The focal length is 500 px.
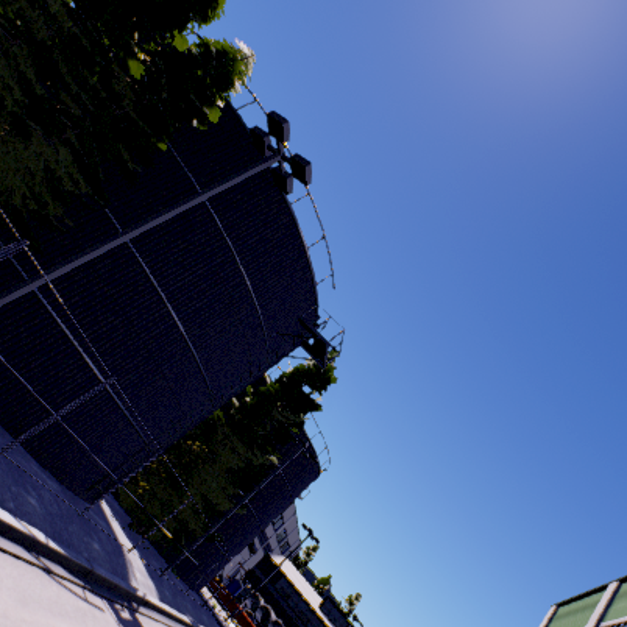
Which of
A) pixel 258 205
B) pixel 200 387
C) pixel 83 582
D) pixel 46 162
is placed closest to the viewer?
pixel 83 582

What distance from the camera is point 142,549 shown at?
1060 inches

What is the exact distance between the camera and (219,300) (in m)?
19.6

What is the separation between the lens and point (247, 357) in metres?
22.4

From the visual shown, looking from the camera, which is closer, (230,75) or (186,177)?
(230,75)

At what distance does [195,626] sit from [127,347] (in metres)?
13.7

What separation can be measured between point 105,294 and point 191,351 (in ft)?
12.9

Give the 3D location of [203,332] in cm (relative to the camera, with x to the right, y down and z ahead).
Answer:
(-413, 70, 1974)

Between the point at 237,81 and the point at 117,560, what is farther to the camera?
the point at 117,560

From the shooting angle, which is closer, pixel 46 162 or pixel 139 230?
pixel 139 230

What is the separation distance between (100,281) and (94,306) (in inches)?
33.1

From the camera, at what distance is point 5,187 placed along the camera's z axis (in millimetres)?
13657

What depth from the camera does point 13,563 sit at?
30.9 ft

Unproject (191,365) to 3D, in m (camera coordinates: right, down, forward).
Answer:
(-4.66, 1.99, 20.05)

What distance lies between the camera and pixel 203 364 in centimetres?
2048

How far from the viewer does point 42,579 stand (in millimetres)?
10226

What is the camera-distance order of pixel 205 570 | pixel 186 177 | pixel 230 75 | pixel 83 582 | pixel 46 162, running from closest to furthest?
1. pixel 83 582
2. pixel 46 162
3. pixel 230 75
4. pixel 186 177
5. pixel 205 570

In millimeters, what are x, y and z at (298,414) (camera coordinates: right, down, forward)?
(-823, 6589, 33493)

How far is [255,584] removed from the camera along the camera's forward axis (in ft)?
229

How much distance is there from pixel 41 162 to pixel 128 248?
4.29 metres

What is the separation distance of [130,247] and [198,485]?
1749 cm

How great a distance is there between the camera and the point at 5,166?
1286 cm

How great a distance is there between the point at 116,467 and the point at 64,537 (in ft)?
18.2
